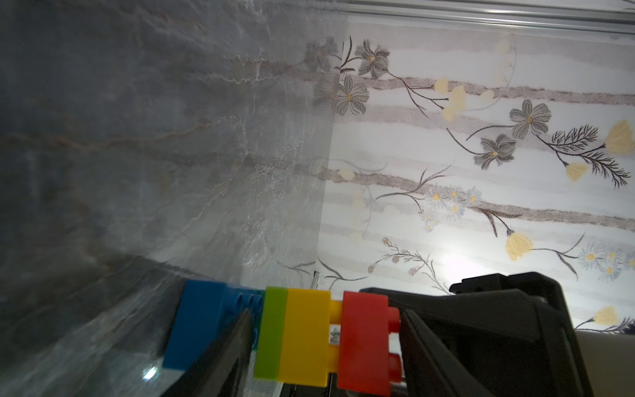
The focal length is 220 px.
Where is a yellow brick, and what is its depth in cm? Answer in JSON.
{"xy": [305, 335], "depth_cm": 9.1}
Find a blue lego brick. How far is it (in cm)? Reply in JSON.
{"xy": [212, 302], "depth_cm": 9.6}
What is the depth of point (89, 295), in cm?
6.2
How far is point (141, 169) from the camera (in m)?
0.07
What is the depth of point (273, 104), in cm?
17.4
